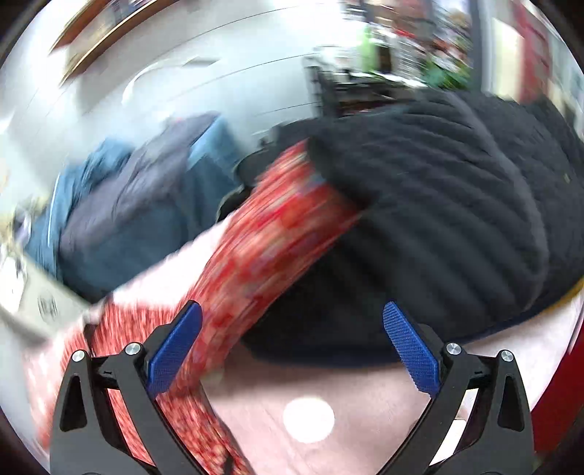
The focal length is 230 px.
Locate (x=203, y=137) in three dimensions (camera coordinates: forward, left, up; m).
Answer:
(0.761, 0.340, 0.395)

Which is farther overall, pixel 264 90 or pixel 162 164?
pixel 264 90

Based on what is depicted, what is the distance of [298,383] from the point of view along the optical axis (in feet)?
0.775

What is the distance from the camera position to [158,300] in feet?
1.212

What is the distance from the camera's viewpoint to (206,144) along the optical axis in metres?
0.753

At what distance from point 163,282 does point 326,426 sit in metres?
0.383

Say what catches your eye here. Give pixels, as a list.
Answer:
- black ribbed garment [456, 204]
- red jacket [263, 249]

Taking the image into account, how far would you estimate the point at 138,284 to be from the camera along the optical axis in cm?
40.9

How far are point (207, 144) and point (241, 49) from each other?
23.85 inches

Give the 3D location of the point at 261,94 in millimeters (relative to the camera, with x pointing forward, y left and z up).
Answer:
(1020, 160, 779)

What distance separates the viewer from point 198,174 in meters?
0.772

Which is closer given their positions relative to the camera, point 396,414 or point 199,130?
point 396,414

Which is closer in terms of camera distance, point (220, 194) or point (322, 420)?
point (322, 420)

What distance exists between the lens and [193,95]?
0.963 m

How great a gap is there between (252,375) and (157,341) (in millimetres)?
233

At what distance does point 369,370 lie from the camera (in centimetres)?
22.2

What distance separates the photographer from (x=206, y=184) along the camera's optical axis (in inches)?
32.30

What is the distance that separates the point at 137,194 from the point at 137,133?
0.723 m
